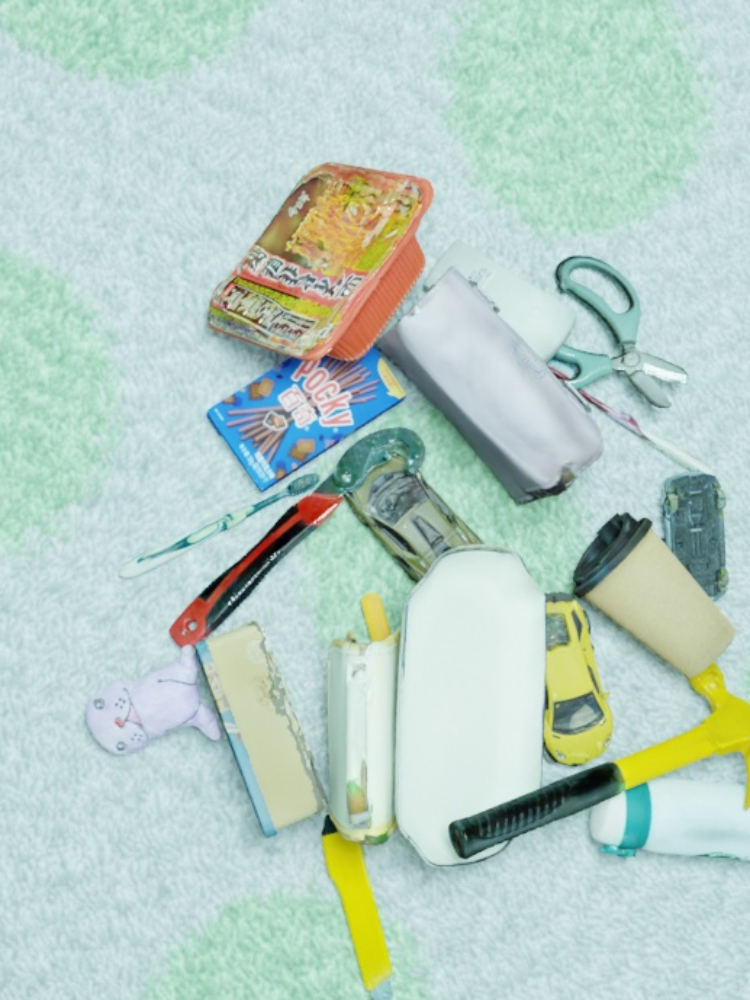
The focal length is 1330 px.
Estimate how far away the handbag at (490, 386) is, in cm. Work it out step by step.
Edge pixels: (415, 305), (573, 480)
Physical span across the line of sight ≈ 19.9 cm
Apparent span = √((573 - 415)² + (480 - 305)²) = 236 px
Distance from the camera = focal length · physical span / apparent span = 1330 · 19.9 / 236 = 112.1 cm
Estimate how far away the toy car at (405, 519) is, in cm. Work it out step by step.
Edge pixels: (392, 457), (478, 547)
Physical span across the line of sight ≈ 10.9 cm
Apparent span = √((478 - 392)² + (547 - 457)²) = 124 px
Distance from the camera = focal length · physical span / apparent span = 1330 · 10.9 / 124 = 116.9 cm
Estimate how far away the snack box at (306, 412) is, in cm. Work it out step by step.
Edge pixels: (232, 451), (380, 355)
Physical span across the line of sight ≈ 15.5 cm
Apparent span = √((380 - 232)² + (451 - 355)²) = 176 px
Distance from the camera = focal length · physical span / apparent span = 1330 · 15.5 / 176 = 117.1 cm
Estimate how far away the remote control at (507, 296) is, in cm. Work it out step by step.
Edge pixels: (439, 258), (567, 337)
Physical span across the line of sight ≈ 13.4 cm
Apparent span = √((567 - 439)² + (337 - 258)²) = 150 px
Distance from the camera = focal length · physical span / apparent span = 1330 · 13.4 / 150 = 118.8 cm
